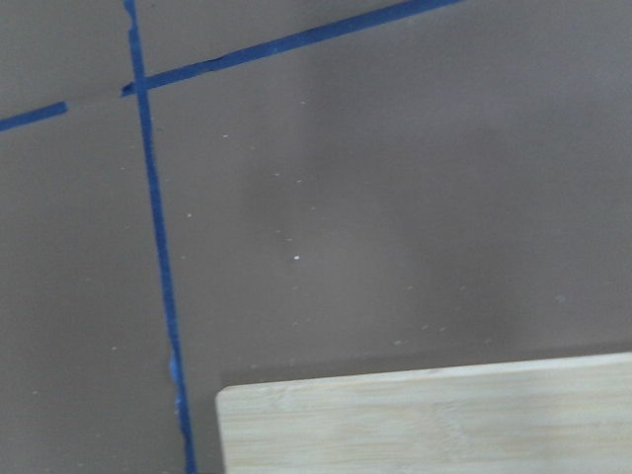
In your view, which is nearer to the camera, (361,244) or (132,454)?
(361,244)

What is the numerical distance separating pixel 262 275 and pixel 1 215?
0.250 metres

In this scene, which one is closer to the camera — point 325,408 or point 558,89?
point 558,89

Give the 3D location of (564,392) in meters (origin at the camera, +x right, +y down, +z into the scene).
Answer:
(0.150, 0.095, 0.276)

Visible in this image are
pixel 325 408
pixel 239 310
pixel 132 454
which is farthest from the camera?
pixel 132 454

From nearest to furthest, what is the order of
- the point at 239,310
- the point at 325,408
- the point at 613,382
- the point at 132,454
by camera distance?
the point at 613,382
the point at 325,408
the point at 239,310
the point at 132,454

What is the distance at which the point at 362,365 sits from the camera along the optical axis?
0.321m

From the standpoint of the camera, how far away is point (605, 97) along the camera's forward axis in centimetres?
27.7

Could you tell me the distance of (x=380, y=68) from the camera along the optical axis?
0.311 metres

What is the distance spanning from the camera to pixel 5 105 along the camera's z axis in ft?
1.303

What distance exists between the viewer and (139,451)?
0.372m

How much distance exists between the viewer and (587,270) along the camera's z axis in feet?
0.930

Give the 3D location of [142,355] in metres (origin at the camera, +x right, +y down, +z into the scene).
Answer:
(-0.141, 0.097, 0.369)

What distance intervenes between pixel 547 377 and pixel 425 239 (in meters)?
0.112

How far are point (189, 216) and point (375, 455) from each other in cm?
21.8

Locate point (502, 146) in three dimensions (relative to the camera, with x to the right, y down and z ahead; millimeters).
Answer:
(119, -57, 294)

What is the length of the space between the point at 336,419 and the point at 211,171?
0.659ft

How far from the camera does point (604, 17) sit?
0.903 ft

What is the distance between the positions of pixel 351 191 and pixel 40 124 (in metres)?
0.275

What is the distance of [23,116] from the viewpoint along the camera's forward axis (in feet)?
1.288

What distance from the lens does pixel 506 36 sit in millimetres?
290

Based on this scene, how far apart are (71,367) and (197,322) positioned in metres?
0.128

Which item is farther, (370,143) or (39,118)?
(39,118)
